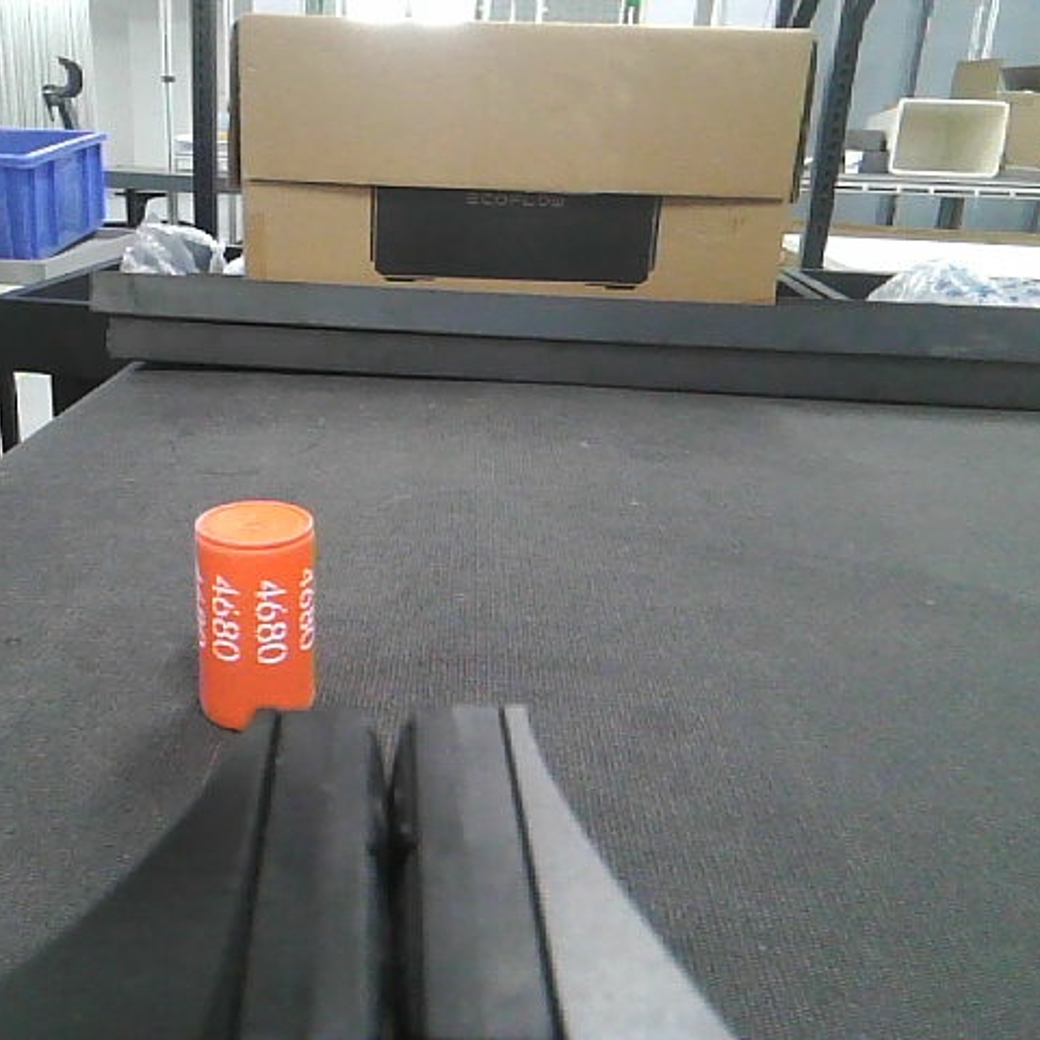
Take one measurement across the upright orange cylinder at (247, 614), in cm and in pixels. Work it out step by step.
True size ≈ 4.4 cm
Endpoints: (198, 615), (315, 614)
Size in pixels = √((315 - 198)² + (615 - 614)²) = 117 px
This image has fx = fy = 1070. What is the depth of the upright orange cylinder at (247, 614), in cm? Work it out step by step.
Distance from the camera = focal length · true size / size in pixels = 1070 · 4.4 / 117 = 40.2 cm
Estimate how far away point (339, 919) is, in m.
0.08
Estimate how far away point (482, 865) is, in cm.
8.5
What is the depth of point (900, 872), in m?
0.35
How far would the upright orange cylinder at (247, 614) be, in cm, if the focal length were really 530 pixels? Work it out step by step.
Distance from the camera = focal length · true size / size in pixels = 530 · 4.4 / 117 = 19.9 cm
